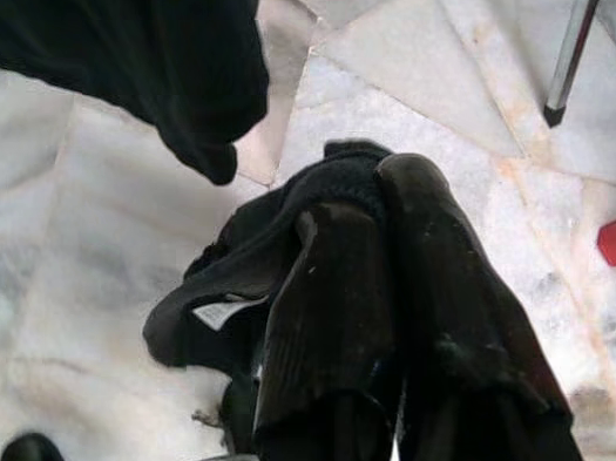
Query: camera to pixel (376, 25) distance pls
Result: 0.762 metres
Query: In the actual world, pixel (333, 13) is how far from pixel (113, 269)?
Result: 0.520 metres
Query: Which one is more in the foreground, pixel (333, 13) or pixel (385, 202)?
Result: Pixel (385, 202)
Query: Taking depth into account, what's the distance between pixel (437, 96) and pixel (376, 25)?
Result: 0.154 metres
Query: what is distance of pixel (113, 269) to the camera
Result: 0.656 metres
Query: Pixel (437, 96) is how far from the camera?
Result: 0.748 metres
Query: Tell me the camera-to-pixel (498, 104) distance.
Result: 0.755 metres
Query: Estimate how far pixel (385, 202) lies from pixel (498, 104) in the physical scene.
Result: 0.762 metres
